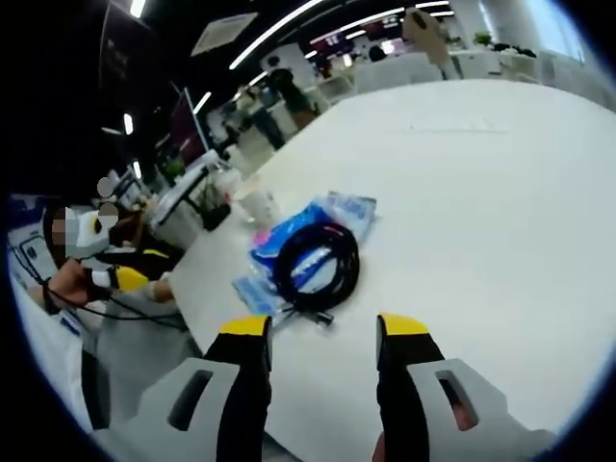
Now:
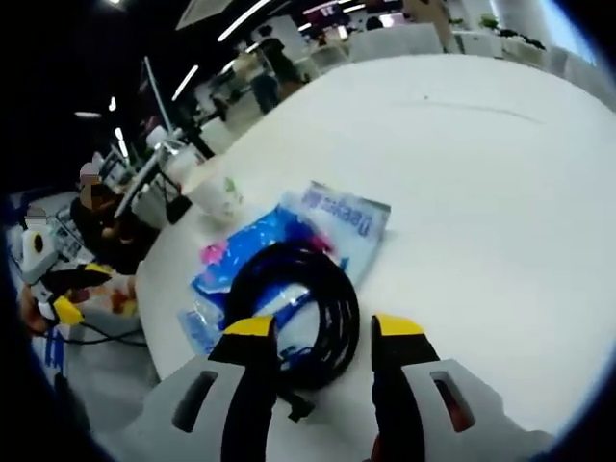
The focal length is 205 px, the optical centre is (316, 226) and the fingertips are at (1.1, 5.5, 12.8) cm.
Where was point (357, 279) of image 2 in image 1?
[358, 241]
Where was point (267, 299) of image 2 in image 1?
[301, 260]
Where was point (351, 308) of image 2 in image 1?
[355, 255]
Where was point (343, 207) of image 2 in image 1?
[349, 203]
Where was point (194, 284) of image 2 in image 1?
[252, 252]
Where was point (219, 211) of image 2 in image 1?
[262, 213]
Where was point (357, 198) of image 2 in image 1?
[357, 197]
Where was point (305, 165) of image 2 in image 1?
[323, 178]
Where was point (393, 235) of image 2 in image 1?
[381, 218]
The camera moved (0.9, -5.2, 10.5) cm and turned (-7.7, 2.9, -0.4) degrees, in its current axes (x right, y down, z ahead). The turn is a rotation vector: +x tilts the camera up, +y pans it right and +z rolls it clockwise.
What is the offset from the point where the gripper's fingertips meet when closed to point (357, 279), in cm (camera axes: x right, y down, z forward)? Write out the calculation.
Same point in image 1: (358, 241)
Lens distortion: small
Corrected for the turn = (358, 241) rotated by (7.7, -2.9, 0.4) degrees = (347, 214)
Shift in y = 214 − 279 = -65 px
Pixels from centre = 214 − 226 = -12 px
Depth = (focal length × move down − pixels from centre × move ahead) ÷ shift = (205 × (-5.2) − (-12) × 10.5) ÷ (-65) = (-1066 − (-126)) ÷ (-65) = -940 ÷ (-65) = 14.5 cm
Right of the camera ≈ 3.0 cm
Down from the camera ≈ 3.9 cm
From the fingertips = (right, down, depth) − fingertips = (3.0, 3.9, 14.5) − (1.1, 5.5, 12.8) = (1.9, -1.6, 1.7) cm
If I closed now, would that point be between the fingertips? no
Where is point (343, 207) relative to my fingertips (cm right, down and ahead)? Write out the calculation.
Same point in image 1: (349, 203)
Lens distortion: small
Corrected for the turn = (349, 203) rotated by (7.7, -2.9, 0.4) degrees = (339, 175)
Shift in y = 175 − 207 = -32 px
Pixels from centre = 175 − 226 = -51 px
Depth = (focal length × move down − pixels from centre × move ahead) ÷ shift = (205 × (-5.2) − (-51) × 10.5) ÷ (-32) = (-1066 − (-535.5)) ÷ (-32) = -530.5 ÷ (-32) = 16.6 cm
Right of the camera = (x − centre x) × depth ÷ focal length = (343 − 316) × 16.6 ÷ 205 = 2.2 cm
Down from the camera = (y − centre y) × depth ÷ focal length = (207 − 226) × 16.6 ÷ 205 = -1.5 cm
From the fingertips = (right, down, depth) − fingertips = (2.2, -1.5, 16.6) − (1.1, 5.5, 12.8) = (1.1, -7.0, 3.8) cm
If I closed now, would that point be between the fingertips? no
